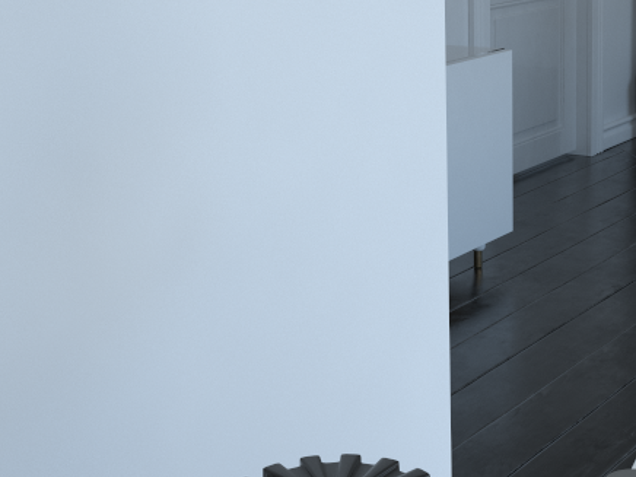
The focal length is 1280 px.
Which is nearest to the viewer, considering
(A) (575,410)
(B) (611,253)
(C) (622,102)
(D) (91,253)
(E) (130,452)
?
(D) (91,253)

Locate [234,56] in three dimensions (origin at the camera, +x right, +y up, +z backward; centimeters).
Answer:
(-3, 8, -53)

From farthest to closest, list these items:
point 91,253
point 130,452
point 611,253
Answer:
point 611,253, point 130,452, point 91,253

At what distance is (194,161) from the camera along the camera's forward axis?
521 mm

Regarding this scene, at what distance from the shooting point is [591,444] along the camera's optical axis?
2.98 m

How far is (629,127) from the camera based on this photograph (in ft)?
20.5

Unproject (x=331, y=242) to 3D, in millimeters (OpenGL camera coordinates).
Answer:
(7, -2, -604)

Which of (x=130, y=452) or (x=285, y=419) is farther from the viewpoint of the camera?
(x=285, y=419)

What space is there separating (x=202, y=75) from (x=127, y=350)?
4.4 inches

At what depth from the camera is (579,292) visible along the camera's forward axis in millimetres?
4027

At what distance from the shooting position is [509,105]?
164 inches

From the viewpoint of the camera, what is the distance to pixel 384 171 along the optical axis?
2.06 feet

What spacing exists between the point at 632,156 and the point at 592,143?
0.19 m

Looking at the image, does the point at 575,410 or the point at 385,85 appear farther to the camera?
the point at 575,410

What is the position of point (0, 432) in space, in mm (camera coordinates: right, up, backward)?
(-111, -68, -462)

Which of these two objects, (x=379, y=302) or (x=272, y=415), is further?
(x=379, y=302)

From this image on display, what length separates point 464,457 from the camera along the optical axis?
9.64 feet

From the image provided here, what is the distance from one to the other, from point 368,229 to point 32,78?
0.22m

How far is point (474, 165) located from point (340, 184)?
11.4ft

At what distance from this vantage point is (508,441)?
3.01m

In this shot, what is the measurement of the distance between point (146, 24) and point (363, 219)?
175mm

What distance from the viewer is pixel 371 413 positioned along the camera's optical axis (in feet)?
2.13

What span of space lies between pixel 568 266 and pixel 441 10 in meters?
3.73
